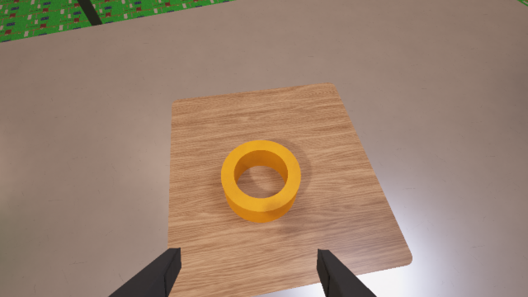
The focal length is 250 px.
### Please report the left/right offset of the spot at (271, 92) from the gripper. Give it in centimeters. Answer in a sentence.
Compared with the fingertips, the spot at (271, 92) sits off to the side by 3.0 centimeters to the right.

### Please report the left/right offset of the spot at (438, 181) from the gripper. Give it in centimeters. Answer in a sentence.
Compared with the fingertips, the spot at (438, 181) sits off to the side by 29.2 centimeters to the right.

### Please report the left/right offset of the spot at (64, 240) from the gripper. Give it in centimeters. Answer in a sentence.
Compared with the fingertips, the spot at (64, 240) sits off to the side by 26.2 centimeters to the left.

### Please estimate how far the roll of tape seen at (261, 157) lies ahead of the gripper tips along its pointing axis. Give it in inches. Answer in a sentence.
The forward offset of the roll of tape seen at (261, 157) from the gripper's fingertips along the approach axis is 9.2 inches.

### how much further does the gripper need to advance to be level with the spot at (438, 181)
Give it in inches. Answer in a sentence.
The along-axis distance from the fingertips to the spot at (438, 181) works out to 9.1 inches.

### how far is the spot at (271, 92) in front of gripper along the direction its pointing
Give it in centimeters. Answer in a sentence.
In the gripper's forward direction, the gap from the tips to the spot at (271, 92) measures 36.7 centimeters.

